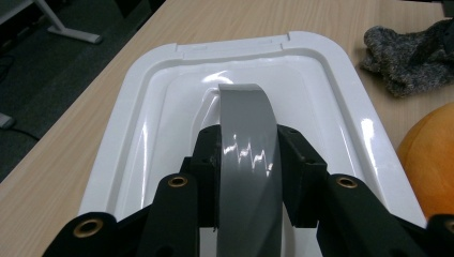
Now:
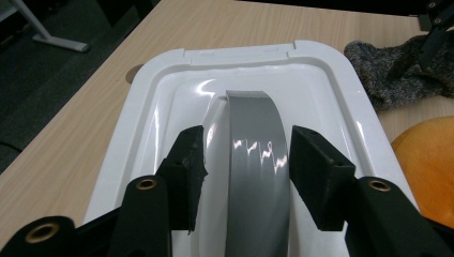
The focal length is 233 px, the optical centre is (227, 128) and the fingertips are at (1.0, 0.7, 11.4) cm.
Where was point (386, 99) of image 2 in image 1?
[407, 83]
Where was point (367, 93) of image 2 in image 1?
[385, 79]
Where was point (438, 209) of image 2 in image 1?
out of view
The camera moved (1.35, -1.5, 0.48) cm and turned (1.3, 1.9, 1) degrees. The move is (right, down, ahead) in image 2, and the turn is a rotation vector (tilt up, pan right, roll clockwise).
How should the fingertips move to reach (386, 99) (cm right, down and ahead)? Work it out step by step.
In image 1: (407, 83)
Lens distortion: small
Corrected for the turn = (407, 83) rotated by (-1.3, -1.9, -1) degrees = (394, 87)
Disparity in y = 87 - 99 = -12 px
Pixels from centre = 87 - 128 = -41 px
Depth = (focal length · move down - pixels from centre · move ahead) / disparity = (233 · (-1.5) - (-41) · 0.48) / (-12) = (-349.5 - (-19.68)) / (-12) = -329.82 / (-12) = 27.5 cm
Right of the camera ≈ 18.9 cm
Down from the camera ≈ -3.5 cm
Offset = (right, down, depth) - fingertips = (18.9, -3.5, 27.5) - (1.0, 0.7, 11.4) = (17.9, -4.2, 16.1) cm
Would the fingertips close on that exact spot? no
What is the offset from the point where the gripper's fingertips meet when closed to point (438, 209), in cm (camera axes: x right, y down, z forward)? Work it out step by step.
In image 1: out of view, so can't triangulate
Depth by eye ≈ 15.7 cm
Right of the camera ≈ 14.4 cm
Down from the camera ≈ 5.5 cm
Offset = (right, down, depth) - fingertips = (14.4, 5.5, 15.7) - (1.0, 0.7, 11.4) = (13.4, 4.8, 4.3) cm
Would the fingertips close on that exact spot? no
